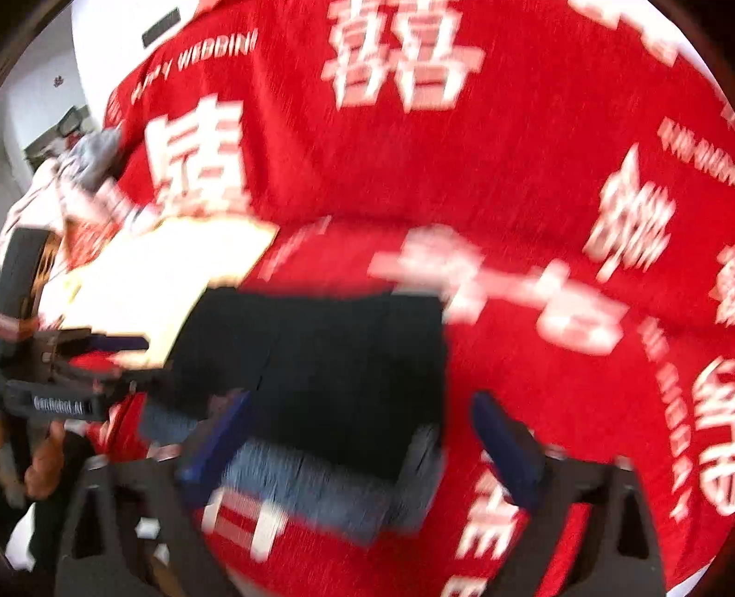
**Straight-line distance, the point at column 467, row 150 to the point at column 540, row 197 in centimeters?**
12.3cm.

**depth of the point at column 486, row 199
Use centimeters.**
36.7cm.

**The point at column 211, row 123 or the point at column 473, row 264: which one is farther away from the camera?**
The point at column 211, row 123.

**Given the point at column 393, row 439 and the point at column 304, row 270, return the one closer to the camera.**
The point at column 393, row 439.

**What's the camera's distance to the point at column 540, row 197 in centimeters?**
33.3cm.

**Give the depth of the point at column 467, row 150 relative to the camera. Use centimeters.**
34.0cm.

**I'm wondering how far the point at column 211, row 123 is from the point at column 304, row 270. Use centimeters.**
40.1cm.

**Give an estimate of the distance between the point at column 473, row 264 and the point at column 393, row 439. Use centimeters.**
28.0cm.

